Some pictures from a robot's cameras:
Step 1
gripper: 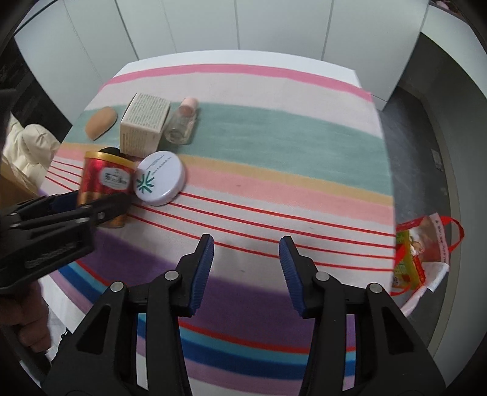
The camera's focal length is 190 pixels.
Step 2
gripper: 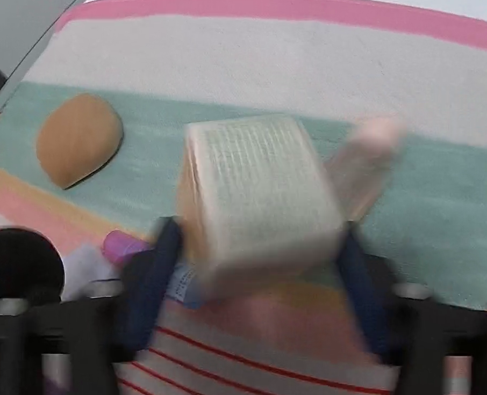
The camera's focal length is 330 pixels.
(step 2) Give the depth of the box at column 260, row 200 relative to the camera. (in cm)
10.3

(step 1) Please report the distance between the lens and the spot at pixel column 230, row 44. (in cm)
83.8

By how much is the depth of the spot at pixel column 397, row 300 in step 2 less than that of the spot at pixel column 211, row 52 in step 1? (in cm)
22.1

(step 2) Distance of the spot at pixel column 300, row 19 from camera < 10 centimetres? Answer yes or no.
No

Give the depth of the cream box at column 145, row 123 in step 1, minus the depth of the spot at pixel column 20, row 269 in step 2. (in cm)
4.2

